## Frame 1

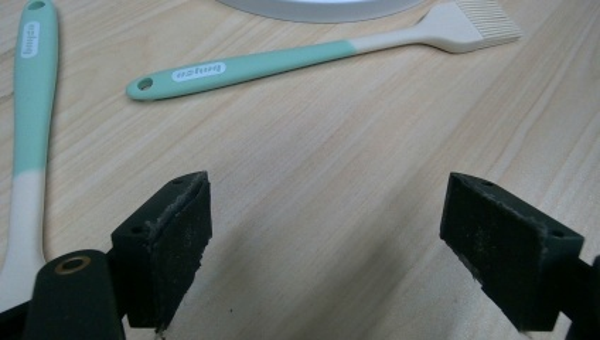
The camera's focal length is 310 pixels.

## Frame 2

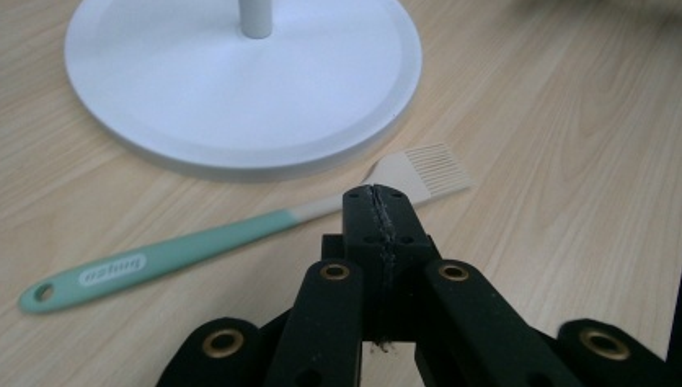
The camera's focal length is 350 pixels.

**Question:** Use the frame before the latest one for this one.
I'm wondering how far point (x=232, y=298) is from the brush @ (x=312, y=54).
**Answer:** 11.3 cm.

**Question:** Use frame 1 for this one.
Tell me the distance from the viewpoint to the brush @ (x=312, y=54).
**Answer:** 14.9 cm.

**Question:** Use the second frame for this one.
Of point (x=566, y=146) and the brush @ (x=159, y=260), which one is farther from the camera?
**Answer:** Point (x=566, y=146).

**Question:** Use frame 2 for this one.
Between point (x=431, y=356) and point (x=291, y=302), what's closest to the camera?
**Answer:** Point (x=431, y=356).

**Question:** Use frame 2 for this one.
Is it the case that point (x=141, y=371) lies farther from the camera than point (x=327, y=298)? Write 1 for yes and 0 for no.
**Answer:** 1

